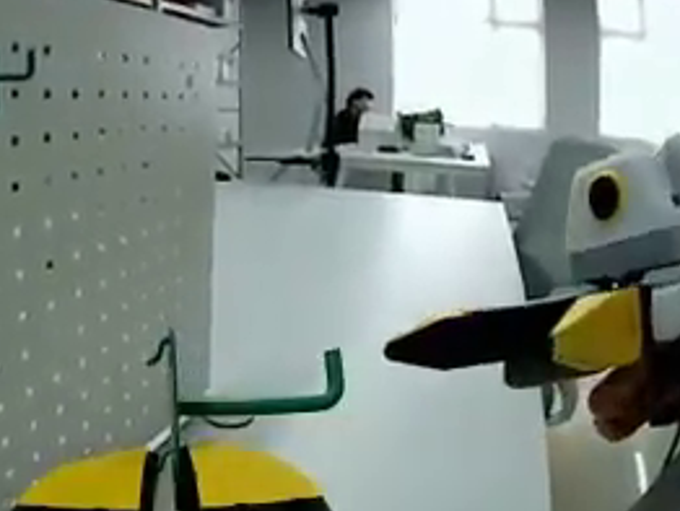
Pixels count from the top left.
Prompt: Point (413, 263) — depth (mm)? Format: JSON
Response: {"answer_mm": 1136}

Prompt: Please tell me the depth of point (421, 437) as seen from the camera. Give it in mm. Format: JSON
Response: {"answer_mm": 526}

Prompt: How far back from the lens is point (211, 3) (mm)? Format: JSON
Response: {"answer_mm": 4477}

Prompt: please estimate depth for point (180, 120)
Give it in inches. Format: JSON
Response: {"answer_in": 16.5}

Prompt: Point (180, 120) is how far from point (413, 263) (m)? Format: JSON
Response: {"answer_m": 0.780}

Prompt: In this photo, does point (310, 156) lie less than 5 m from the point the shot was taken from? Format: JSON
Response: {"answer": true}

